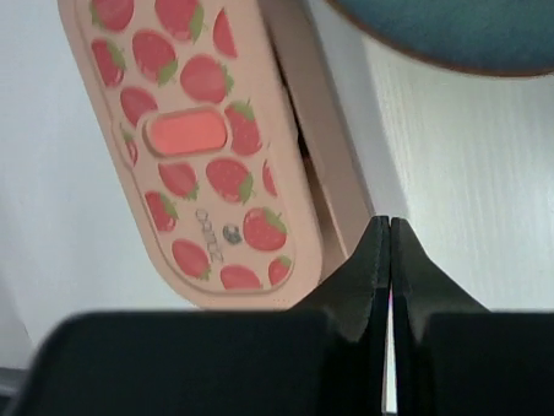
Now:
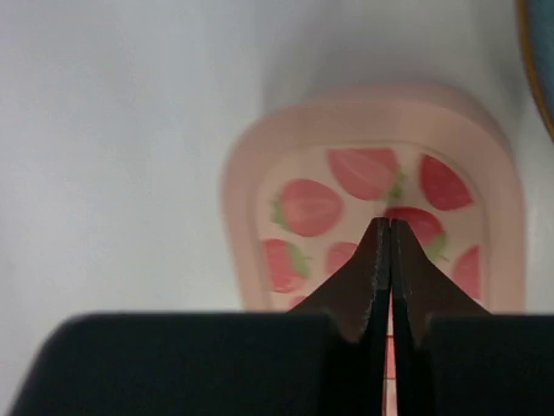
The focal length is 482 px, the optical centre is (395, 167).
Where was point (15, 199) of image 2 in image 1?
[13, 142]
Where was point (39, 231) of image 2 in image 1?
[33, 165]
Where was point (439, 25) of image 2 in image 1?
out of view
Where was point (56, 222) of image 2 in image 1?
[42, 155]
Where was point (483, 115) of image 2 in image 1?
out of view
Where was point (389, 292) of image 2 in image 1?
on the gripper
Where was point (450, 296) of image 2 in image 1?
on the gripper
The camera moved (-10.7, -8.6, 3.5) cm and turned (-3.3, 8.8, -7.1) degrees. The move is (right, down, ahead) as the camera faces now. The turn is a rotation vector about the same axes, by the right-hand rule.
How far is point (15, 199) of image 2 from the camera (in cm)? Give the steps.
Match in image 1: (13, 142)
Lens distortion: too large to triangulate
Depth by eye ≈ 24.5 cm
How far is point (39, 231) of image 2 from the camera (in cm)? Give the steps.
Match in image 1: (33, 165)
Lens distortion: too large to triangulate
Depth by eye ≈ 24.9 cm
